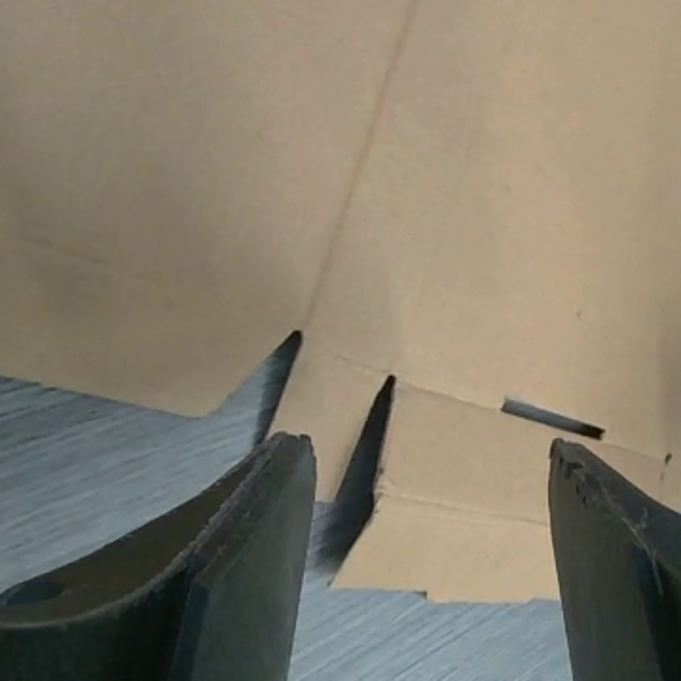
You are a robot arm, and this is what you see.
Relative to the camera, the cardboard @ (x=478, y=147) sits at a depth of 20.7 centimetres.
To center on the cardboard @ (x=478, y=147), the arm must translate right.
